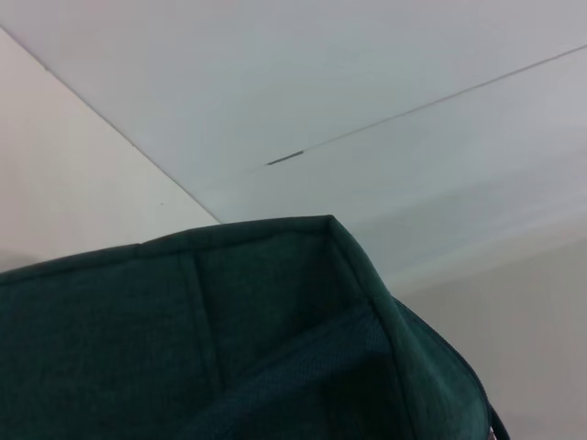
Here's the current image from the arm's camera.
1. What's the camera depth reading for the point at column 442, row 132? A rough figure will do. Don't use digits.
sixty-five centimetres
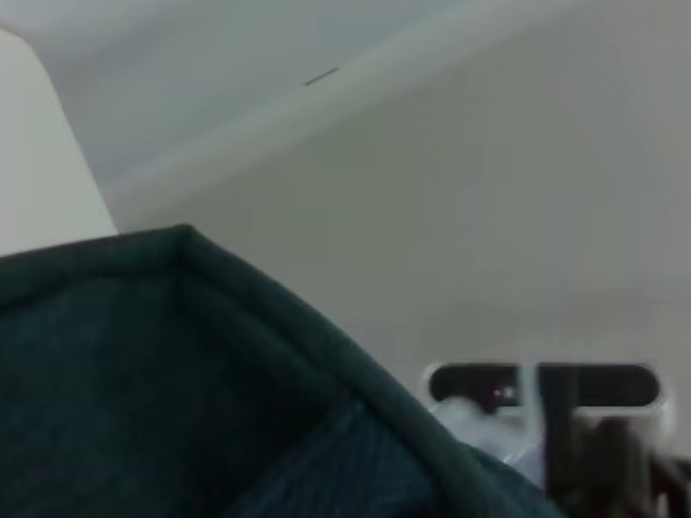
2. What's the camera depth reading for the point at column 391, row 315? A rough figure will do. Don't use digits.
one hundred forty-nine centimetres
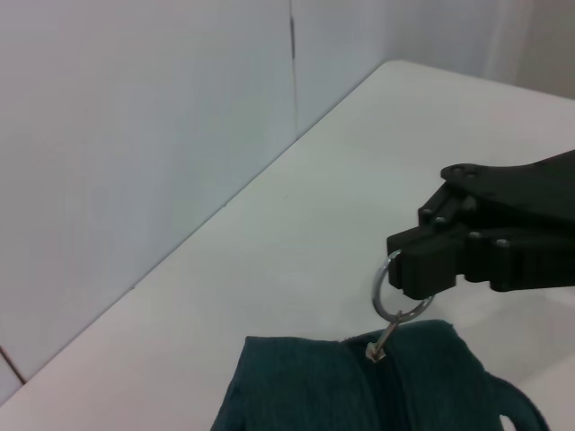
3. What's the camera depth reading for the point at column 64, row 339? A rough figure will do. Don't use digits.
forty-four centimetres
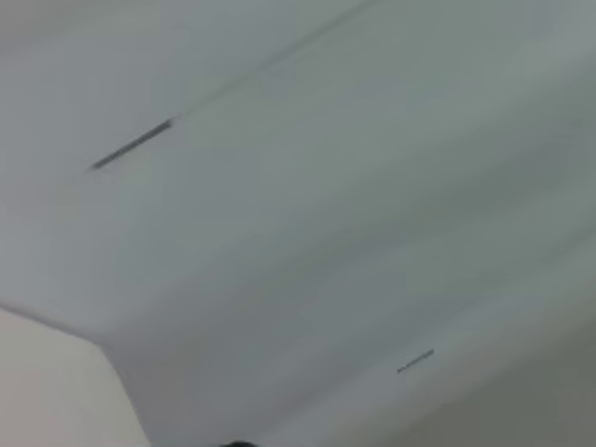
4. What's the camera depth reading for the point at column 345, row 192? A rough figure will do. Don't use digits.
eighty-three centimetres
